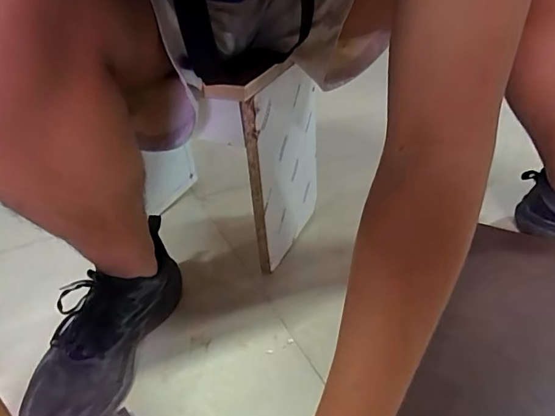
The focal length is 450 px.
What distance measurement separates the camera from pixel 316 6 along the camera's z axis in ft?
1.796

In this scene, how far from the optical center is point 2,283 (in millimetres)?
688

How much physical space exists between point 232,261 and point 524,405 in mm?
463

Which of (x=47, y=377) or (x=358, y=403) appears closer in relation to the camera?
(x=358, y=403)

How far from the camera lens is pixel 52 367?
1.691 feet

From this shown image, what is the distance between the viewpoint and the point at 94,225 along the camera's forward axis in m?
0.347

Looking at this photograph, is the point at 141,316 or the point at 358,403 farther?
the point at 141,316

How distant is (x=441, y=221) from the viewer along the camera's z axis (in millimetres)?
321

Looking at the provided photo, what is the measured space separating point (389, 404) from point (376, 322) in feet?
0.195

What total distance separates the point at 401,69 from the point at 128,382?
470 mm

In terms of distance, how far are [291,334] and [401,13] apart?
0.435m

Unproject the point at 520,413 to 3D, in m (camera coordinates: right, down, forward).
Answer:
(0.263, 0.223, 0.485)

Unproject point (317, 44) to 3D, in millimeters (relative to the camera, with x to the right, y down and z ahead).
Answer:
(52, -213, 582)

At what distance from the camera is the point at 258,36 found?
60.3cm

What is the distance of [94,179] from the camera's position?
34.6 centimetres

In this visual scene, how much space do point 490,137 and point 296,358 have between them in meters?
0.379

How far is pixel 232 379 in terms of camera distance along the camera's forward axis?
566 mm

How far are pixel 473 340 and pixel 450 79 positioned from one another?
1.259 feet

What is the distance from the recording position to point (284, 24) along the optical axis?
0.579m

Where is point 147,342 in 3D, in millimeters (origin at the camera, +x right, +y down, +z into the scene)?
(-177, 183, 610)

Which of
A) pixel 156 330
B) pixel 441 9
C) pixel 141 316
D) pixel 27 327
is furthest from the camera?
pixel 27 327

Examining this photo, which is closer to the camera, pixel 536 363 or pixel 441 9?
pixel 441 9

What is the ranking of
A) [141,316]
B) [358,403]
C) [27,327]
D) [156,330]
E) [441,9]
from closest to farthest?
1. [441,9]
2. [358,403]
3. [141,316]
4. [156,330]
5. [27,327]
